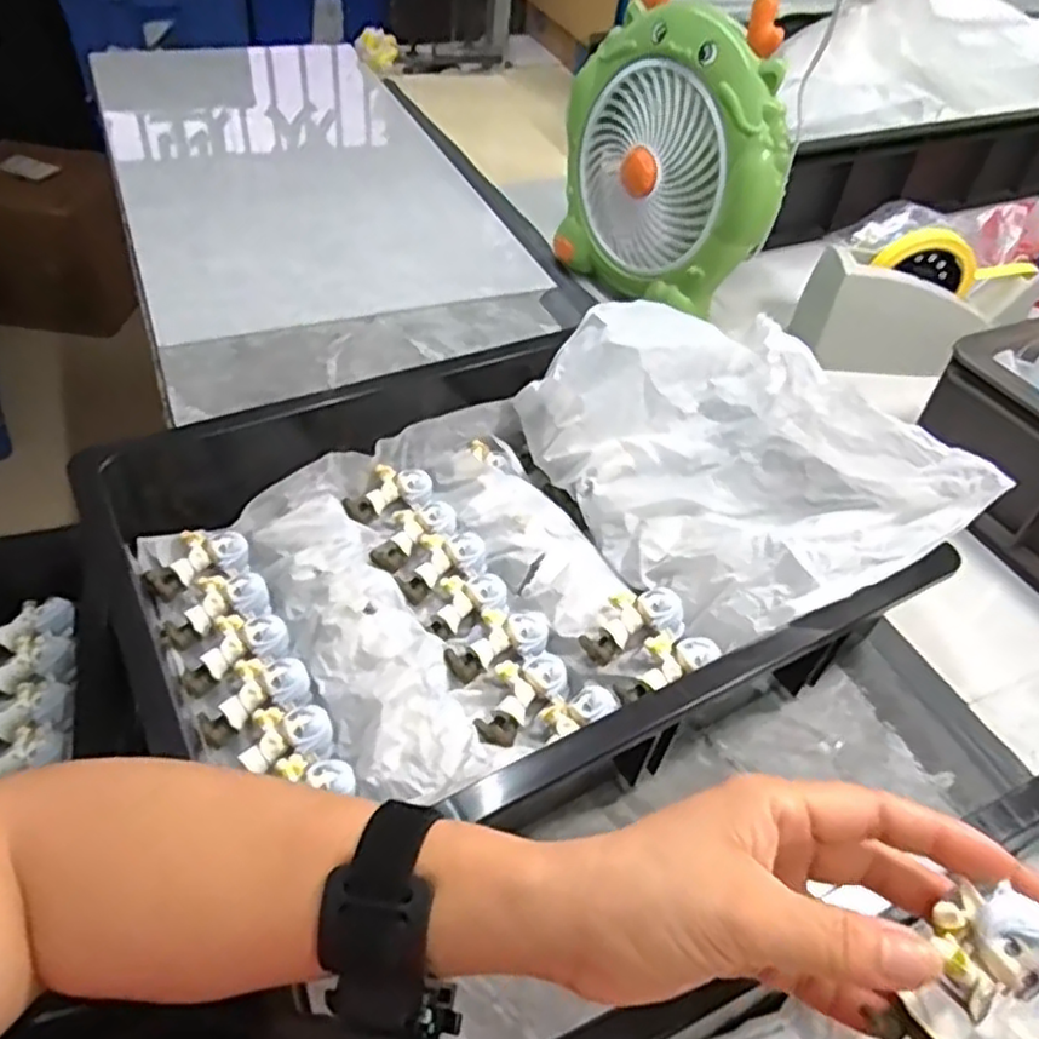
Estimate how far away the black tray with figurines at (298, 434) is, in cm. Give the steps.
Opposite edges: (111, 752), (946, 545)
Physical size ≈ 51.6 cm
Size in pixels = √((946 - 111)² + (752 - 545)²) = 860 px
Focal length ≈ 800 px
Depth = focal length × physical size / size in pixels = 800 × 51.6 / 860 = 48.0 cm
